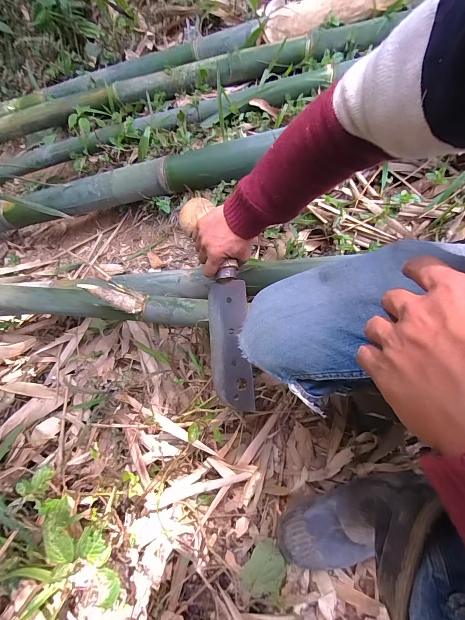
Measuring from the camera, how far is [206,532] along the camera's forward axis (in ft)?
1.66

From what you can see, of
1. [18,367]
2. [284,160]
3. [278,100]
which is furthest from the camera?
[278,100]

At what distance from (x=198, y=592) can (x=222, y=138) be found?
3.083ft

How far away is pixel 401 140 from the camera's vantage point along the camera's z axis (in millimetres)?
260

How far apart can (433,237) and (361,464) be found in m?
0.50

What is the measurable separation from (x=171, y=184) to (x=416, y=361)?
2.430ft

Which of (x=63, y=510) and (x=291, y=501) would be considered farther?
(x=291, y=501)

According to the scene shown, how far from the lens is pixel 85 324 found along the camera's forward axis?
0.63m

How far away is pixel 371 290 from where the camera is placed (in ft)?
1.06

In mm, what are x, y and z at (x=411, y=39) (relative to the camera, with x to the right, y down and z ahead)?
(131, -199, 223)

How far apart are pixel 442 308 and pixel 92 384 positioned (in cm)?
61.4

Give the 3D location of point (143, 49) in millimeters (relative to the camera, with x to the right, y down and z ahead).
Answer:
(-309, -904, 1054)

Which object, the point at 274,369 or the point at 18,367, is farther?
the point at 18,367

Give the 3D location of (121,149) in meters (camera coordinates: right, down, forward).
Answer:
(-0.322, -0.463, 0.878)

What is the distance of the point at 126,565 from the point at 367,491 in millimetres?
387

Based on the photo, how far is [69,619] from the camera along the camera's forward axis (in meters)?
0.46

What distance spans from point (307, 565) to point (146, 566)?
25.3 centimetres

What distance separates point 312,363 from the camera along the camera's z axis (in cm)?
33.2

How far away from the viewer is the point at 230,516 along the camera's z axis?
1.698ft

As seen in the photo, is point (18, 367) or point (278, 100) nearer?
point (18, 367)

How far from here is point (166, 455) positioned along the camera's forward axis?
0.51m

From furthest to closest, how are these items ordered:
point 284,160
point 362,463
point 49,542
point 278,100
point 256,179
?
point 278,100, point 362,463, point 256,179, point 284,160, point 49,542

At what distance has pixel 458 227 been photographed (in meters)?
0.63
